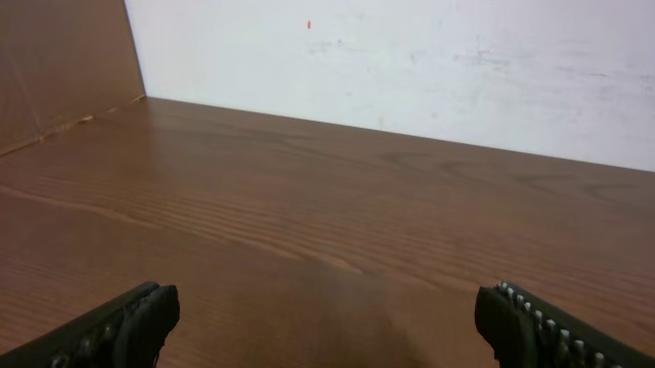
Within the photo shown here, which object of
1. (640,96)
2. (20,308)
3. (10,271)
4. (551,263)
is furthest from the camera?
(640,96)

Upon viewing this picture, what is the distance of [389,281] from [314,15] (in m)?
0.444

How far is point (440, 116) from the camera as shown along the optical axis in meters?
0.578

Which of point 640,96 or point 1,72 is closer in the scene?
point 1,72

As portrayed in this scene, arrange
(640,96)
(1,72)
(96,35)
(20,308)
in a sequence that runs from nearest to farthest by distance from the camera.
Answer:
(20,308), (1,72), (640,96), (96,35)

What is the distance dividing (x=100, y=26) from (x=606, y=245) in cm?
81.2

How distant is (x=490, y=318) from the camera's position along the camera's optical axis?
0.285 ft

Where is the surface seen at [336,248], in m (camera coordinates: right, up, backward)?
(0.006, -0.068, -0.349)

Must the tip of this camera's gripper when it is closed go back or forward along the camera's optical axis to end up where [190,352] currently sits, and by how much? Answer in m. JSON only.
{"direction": "forward", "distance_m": 0.151}

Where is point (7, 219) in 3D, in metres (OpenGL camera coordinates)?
(-0.349, -0.038, -0.356)

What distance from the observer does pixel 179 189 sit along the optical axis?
1.384ft

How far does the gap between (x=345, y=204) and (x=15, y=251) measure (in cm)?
33.9

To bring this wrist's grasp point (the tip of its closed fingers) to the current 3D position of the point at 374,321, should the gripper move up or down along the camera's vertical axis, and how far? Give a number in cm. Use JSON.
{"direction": "down", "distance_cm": 8.1}

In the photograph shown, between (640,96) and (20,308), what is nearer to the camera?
(20,308)

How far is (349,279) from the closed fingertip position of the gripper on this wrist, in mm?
227

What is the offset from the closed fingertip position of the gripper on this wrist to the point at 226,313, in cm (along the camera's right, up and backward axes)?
(-8.5, -7.4, -18.1)

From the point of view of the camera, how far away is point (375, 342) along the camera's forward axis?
26.2 centimetres

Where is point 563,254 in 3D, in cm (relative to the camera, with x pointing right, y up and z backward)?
(25.6, -7.7, -36.1)

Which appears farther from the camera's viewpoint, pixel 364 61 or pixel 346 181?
pixel 364 61

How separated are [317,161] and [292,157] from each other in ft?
0.131

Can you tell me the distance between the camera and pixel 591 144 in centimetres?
54.4

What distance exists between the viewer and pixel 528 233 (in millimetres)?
389

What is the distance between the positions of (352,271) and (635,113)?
1.713ft

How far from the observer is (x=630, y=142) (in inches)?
20.84

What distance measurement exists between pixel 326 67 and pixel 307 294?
41.7 cm

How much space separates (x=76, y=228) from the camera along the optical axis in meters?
0.350

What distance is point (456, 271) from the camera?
1.088ft
